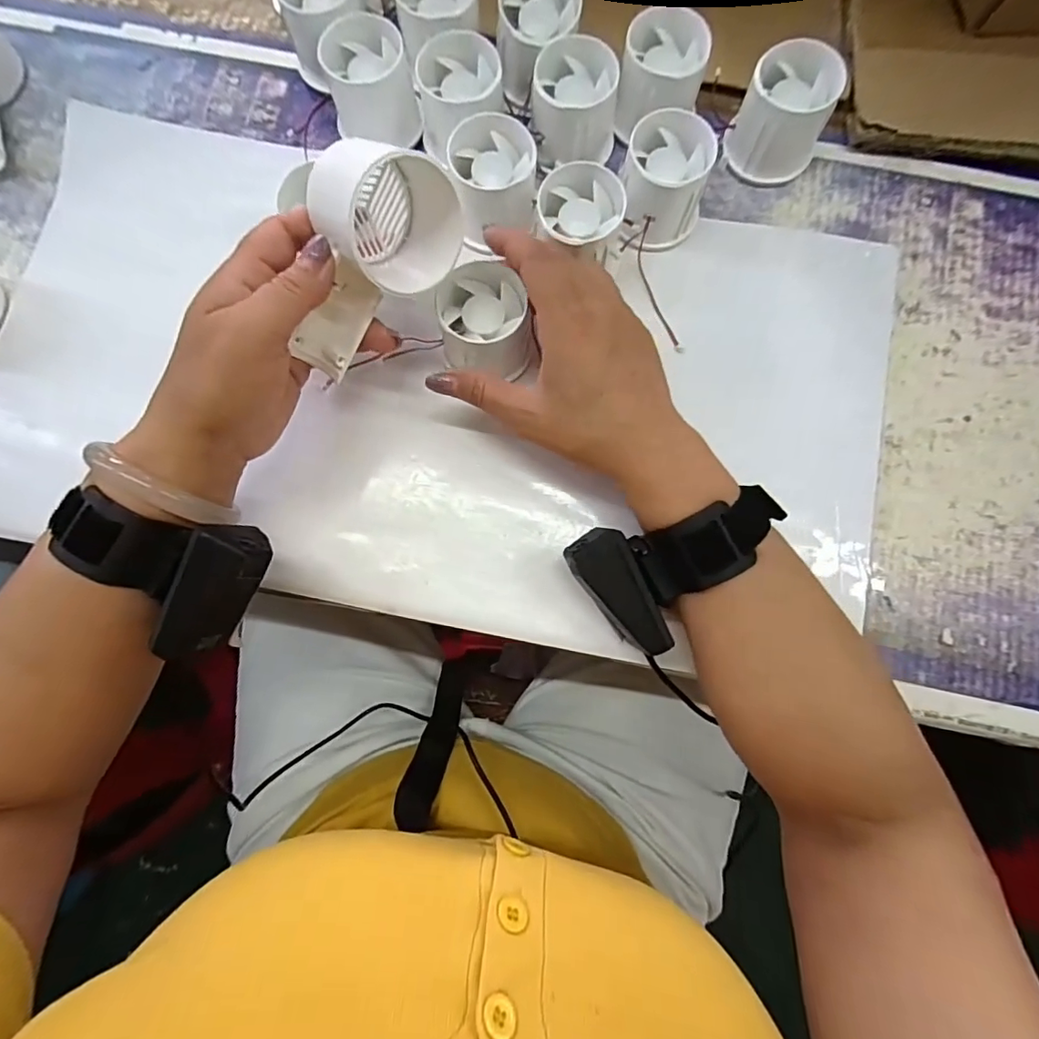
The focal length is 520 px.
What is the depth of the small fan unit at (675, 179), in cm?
32.0
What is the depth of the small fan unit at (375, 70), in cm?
32.7
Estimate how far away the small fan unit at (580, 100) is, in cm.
32.5
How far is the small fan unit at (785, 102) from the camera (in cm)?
32.1
